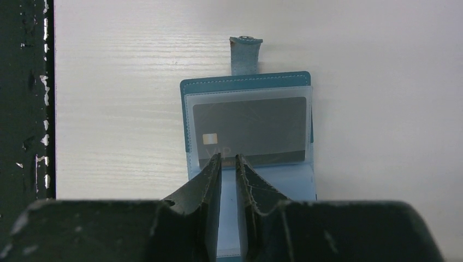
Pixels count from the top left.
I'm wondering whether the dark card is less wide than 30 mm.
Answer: Nope.
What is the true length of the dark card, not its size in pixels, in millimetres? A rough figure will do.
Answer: Roughly 84 mm.
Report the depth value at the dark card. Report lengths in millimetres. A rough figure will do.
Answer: Roughly 181 mm.
